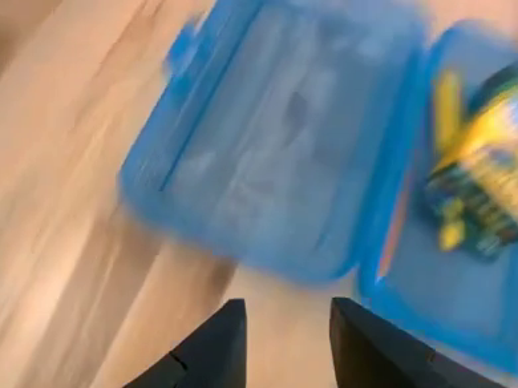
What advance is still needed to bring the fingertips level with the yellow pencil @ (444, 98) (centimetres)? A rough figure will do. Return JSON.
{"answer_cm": 23}
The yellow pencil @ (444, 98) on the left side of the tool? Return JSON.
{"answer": false}
